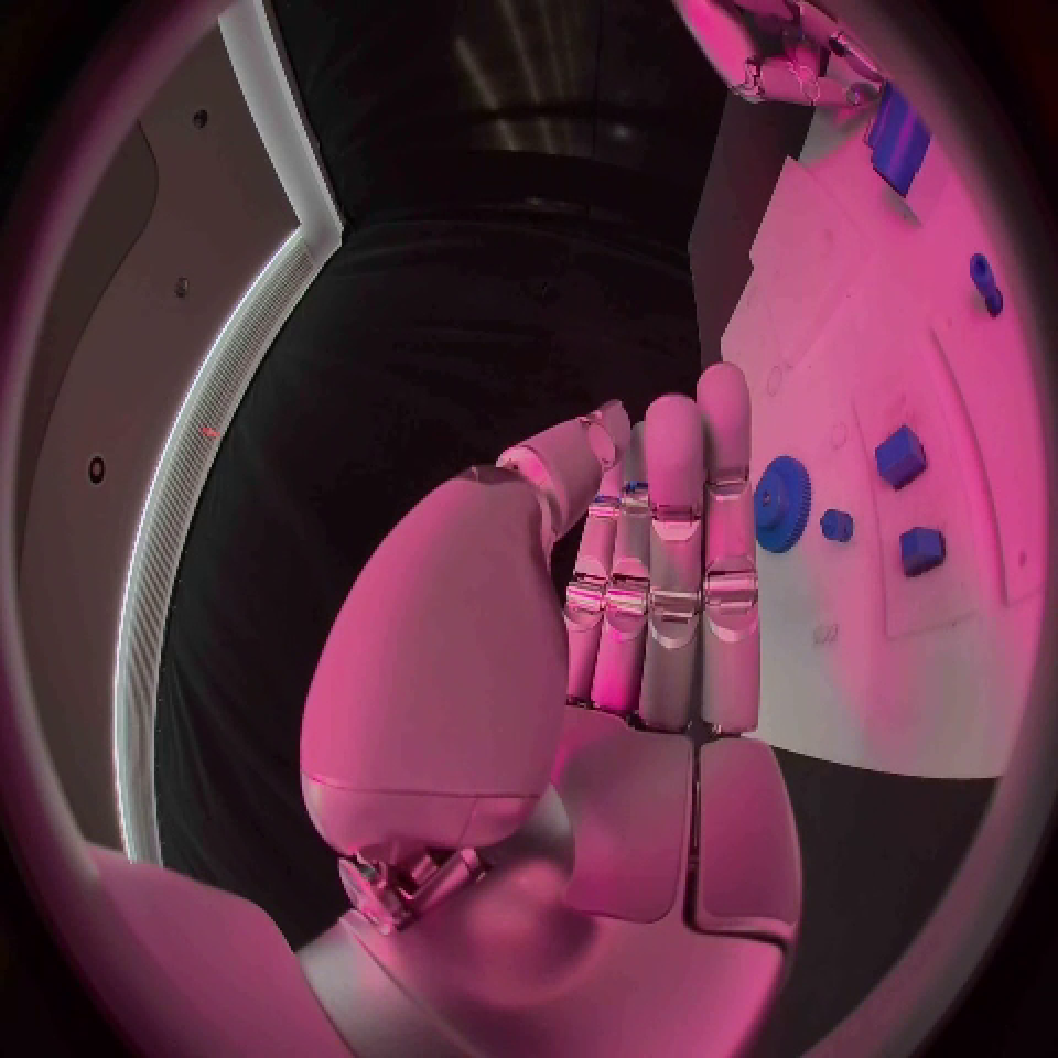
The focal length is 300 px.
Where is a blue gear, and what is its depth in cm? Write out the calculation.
Location: (781, 505)
Endpoints: (782, 457), (782, 552)
Apparent span = 552 - 457 = 95 px
Actual span ~ 5.8 cm
Depth = focal length * actual span / apparent span = 300 * 5.8 / 95 = 18.3 cm
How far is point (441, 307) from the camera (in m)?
0.857
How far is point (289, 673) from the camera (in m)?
0.558
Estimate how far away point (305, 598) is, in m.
0.607
